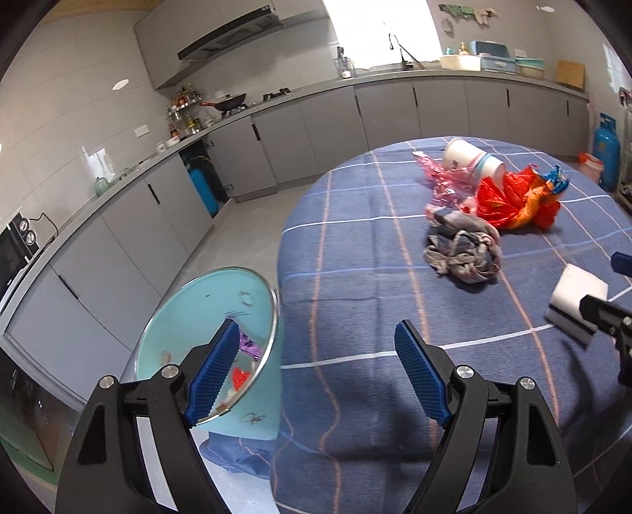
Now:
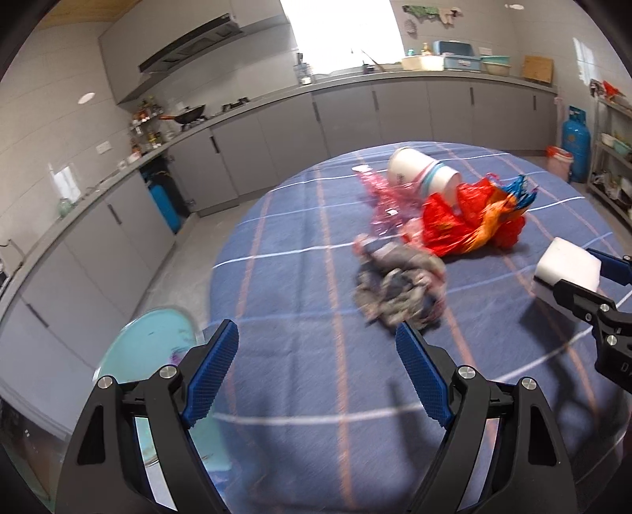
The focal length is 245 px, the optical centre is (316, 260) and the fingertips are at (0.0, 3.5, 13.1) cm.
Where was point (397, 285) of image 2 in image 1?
[466, 241]
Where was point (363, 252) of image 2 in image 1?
[434, 216]
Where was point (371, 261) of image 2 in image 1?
[441, 224]
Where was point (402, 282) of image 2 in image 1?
[469, 239]
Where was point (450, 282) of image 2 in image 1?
[501, 250]
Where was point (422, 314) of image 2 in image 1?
[485, 267]
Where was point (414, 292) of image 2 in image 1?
[479, 247]
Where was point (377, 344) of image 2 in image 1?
[449, 292]
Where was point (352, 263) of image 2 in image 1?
[420, 230]
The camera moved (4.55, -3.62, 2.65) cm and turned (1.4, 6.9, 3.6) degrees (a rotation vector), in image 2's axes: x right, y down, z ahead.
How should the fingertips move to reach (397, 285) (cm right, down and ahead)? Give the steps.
In image 1: (466, 241)
Lens distortion: too large to triangulate
Depth ≈ 17.1 cm
Right of the camera ≈ 5.9 cm
Down from the camera ≈ 1.8 cm
Offset = (right, down, depth) − fingertips = (5.9, 1.8, 17.1) − (0.0, 3.5, 13.1) = (5.9, -1.7, 4.0) cm
Is that point where the fingertips would close? no
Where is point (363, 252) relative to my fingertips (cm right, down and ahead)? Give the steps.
In image 1: (434, 216)
Lens distortion: too large to triangulate
Depth ≈ 20.4 cm
Right of the camera = (x − centre x) × depth / focal length = (363 − 316) × 20.4 / 245 = 3.9 cm
Down from the camera = (y − centre y) × depth / focal length = (252 − 260) × 20.4 / 245 = -0.7 cm
Offset = (right, down, depth) − fingertips = (3.9, -0.7, 20.4) − (0.0, 3.5, 13.1) = (3.9, -4.2, 7.3) cm
Is that point where the fingertips would close? no
